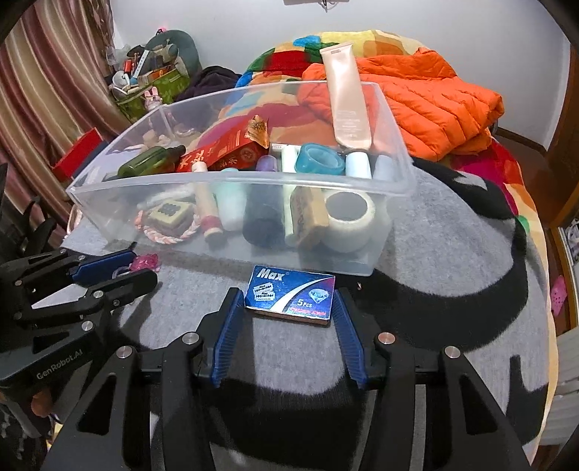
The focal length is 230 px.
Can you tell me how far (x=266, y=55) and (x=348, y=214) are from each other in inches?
31.82

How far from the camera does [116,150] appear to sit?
7.00 inches

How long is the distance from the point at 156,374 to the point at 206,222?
0.09 meters

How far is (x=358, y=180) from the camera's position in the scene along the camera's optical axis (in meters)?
0.08

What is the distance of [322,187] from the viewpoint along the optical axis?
84 millimetres

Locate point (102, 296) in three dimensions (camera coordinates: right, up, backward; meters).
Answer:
(-0.108, -0.035, -0.097)

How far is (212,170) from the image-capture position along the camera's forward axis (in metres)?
0.20

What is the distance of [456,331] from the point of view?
0.331ft

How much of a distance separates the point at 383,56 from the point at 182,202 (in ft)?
1.79

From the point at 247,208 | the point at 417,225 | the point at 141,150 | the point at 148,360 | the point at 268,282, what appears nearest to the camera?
the point at 148,360

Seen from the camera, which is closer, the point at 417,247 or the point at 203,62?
the point at 417,247

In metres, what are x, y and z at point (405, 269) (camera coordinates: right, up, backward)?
(0.074, -0.021, -0.133)

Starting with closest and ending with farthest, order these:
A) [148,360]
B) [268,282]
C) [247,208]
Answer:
1. [148,360]
2. [247,208]
3. [268,282]

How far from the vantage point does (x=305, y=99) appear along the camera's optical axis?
19.4cm

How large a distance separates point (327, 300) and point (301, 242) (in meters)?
0.03

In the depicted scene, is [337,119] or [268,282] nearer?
[268,282]

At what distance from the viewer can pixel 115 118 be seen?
1.23 meters

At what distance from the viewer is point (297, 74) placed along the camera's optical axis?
1.918 ft

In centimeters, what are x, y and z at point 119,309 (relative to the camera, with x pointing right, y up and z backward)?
(-13.2, -5.7, -13.6)

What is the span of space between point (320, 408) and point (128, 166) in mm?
235

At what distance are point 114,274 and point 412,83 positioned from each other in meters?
0.56

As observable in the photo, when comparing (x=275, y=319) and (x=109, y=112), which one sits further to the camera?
(x=109, y=112)

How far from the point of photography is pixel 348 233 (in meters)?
0.11
